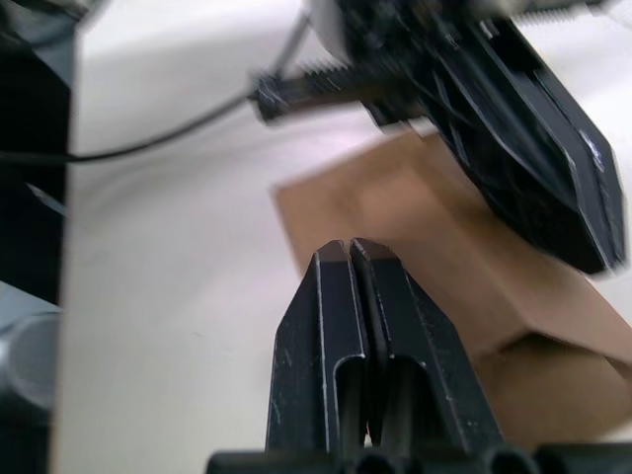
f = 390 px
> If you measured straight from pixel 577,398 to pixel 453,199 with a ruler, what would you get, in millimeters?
From pixel 577,398 to pixel 453,199 it is 56 millimeters.
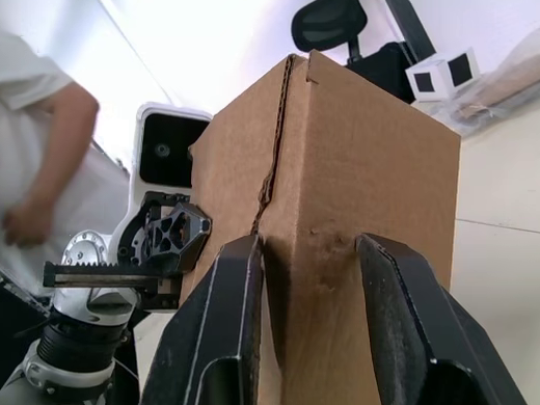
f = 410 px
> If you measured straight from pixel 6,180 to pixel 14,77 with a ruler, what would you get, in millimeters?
From pixel 6,180 to pixel 14,77 it is 232 millimeters.
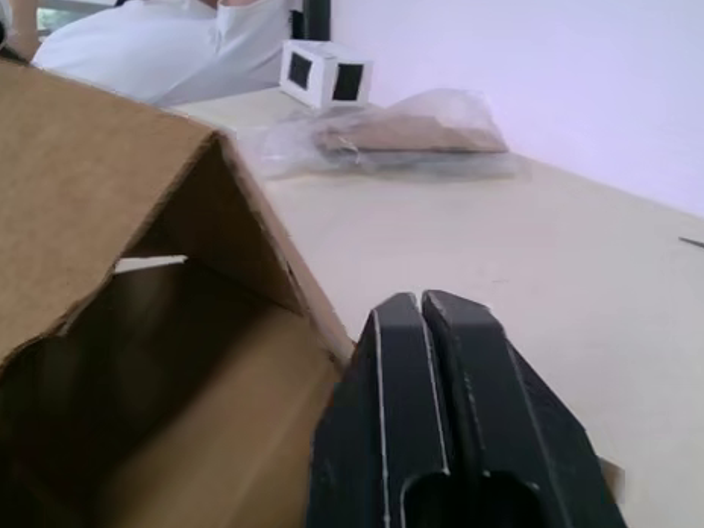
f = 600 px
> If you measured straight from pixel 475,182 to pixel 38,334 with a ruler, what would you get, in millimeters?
From pixel 475,182 to pixel 38,334 it is 523 millimeters.
